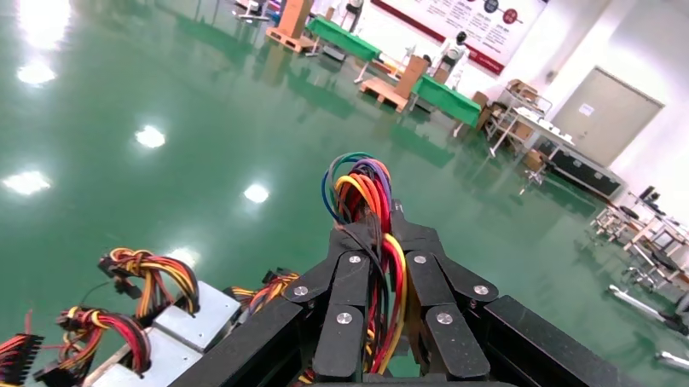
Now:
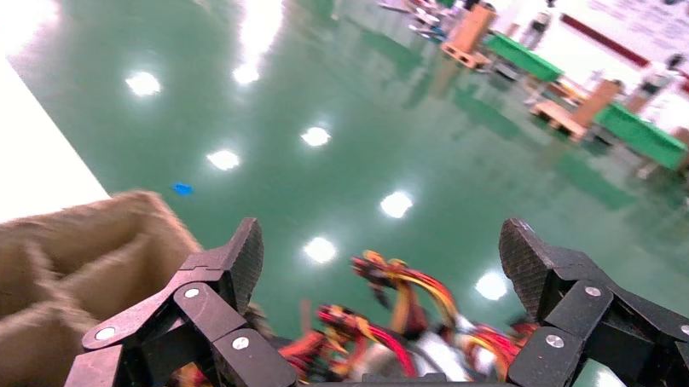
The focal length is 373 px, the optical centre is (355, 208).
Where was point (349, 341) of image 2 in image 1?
[86, 335]
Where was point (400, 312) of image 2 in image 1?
[145, 297]
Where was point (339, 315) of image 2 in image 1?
[73, 315]
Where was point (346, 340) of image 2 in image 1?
[83, 335]
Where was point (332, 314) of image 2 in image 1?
[67, 316]
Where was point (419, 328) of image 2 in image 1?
[162, 307]
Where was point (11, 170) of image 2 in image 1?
out of view
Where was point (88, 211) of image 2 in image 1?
out of view
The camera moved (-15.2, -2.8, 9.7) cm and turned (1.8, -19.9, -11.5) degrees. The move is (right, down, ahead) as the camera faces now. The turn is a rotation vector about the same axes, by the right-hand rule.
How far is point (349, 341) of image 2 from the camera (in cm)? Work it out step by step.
Match in image 1: (86, 335)
Lens distortion: small
With the camera's turn undone = (86, 335) rotated by (-1.8, 19.9, 11.5) degrees = (230, 290)
Parallax in x = 230 − 349 = -119 px
Pixels from centre = 230 − 355 = -125 px
Depth = (focal length × move right − pixels from centre × move ahead) ÷ parallax = (373 × (-15.2) − (-125) × 9.7) ÷ (-119) = (-5669.6 − (-1212.5)) ÷ (-119) = -4457.1 ÷ (-119) = 37.5 cm
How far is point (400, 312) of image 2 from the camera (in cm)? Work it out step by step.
Match in image 1: (145, 297)
Lens distortion: small
With the camera's turn undone = (145, 297) rotated by (-1.8, 19.9, 11.5) degrees = (279, 271)
Parallax in x = 279 − 400 = -121 px
Pixels from centre = 279 − 355 = -76 px
Depth = (focal length × move right − pixels from centre × move ahead) ÷ parallax = (373 × (-15.2) − (-76) × 9.7) ÷ (-121) = (-5669.6 − (-737.2)) ÷ (-121) = -4932.4 ÷ (-121) = 40.8 cm
